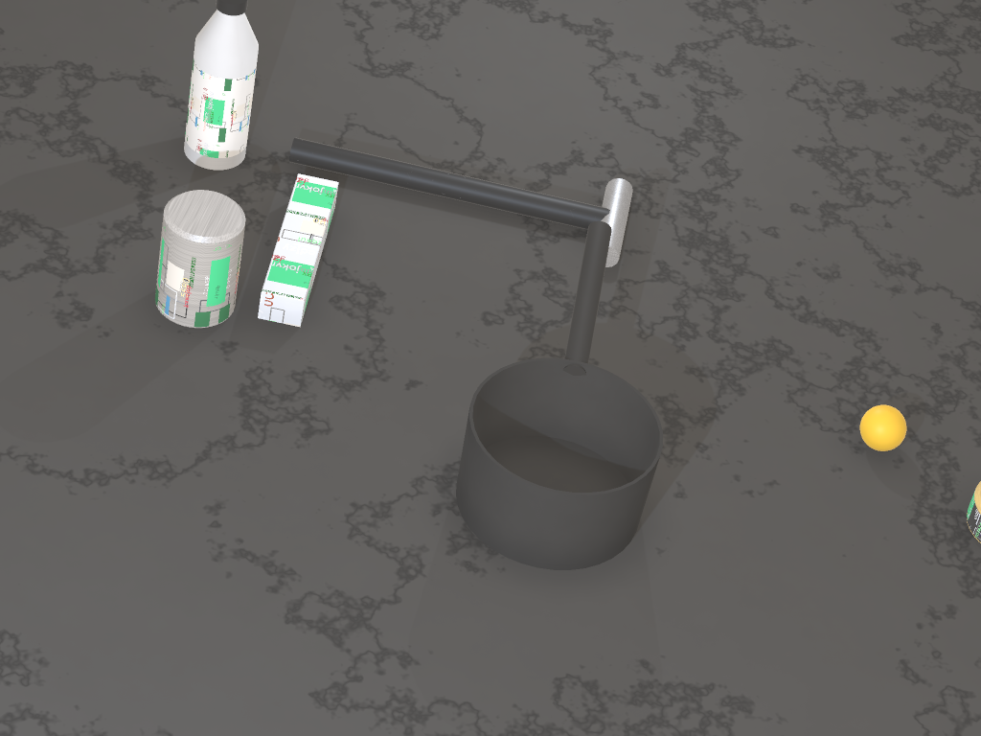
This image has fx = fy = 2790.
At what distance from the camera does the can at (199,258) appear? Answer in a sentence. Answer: The image puts the can at (199,258) at a depth of 2.51 m.
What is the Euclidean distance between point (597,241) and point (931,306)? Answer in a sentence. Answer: The vector from point (597,241) to point (931,306) has a length of 0.40 m.
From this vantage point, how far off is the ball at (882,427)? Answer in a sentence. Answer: The ball at (882,427) has a depth from the camera of 2.56 m.
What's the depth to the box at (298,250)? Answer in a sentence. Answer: The camera's distance to the box at (298,250) comes out to 2.62 m.
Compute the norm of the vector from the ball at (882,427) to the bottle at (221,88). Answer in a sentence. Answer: The ball at (882,427) and the bottle at (221,88) sit about 0.70 m from each other.
